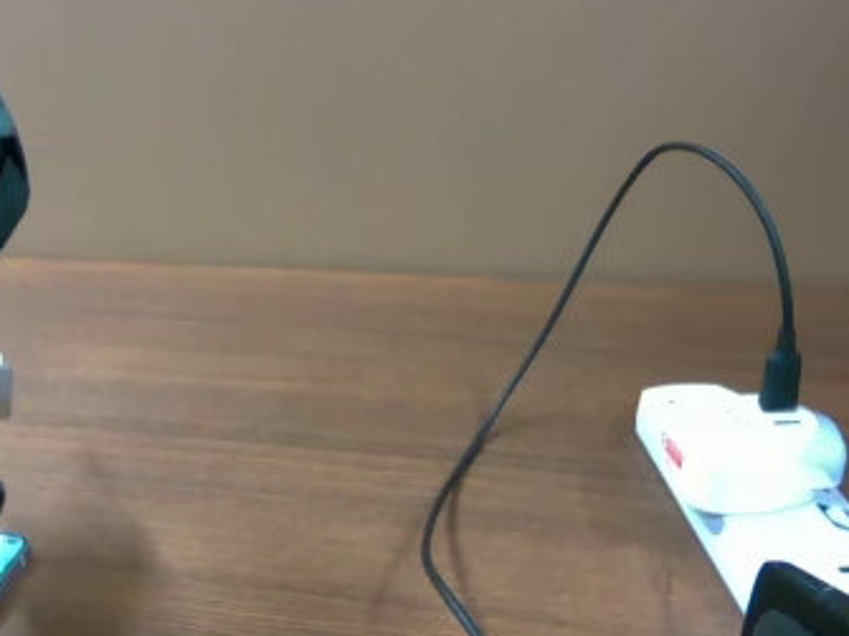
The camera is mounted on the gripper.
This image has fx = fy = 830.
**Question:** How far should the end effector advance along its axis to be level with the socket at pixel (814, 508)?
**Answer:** 20.5 centimetres.

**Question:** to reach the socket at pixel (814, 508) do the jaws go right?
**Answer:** Yes.

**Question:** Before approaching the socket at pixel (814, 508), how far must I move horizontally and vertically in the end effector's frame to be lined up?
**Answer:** 19.5 centimetres to the right, 15.2 centimetres down.

